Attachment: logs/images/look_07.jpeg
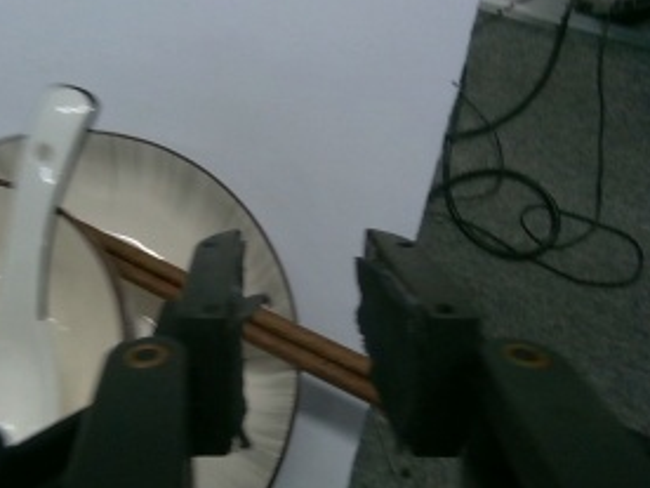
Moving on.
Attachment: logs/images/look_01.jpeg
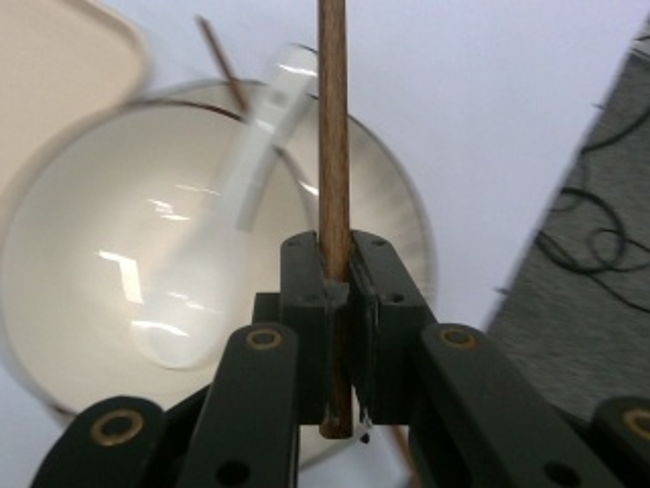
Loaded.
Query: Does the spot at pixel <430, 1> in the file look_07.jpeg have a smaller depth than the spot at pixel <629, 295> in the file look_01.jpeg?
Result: yep
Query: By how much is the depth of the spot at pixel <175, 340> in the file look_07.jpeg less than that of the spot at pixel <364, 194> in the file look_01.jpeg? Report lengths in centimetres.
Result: 15.0
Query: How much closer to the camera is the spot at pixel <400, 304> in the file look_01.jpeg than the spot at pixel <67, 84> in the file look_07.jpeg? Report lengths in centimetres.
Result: 16.6
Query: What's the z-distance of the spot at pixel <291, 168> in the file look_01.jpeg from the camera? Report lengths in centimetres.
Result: 16.5
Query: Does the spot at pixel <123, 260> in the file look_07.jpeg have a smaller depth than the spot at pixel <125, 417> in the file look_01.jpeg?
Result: nope
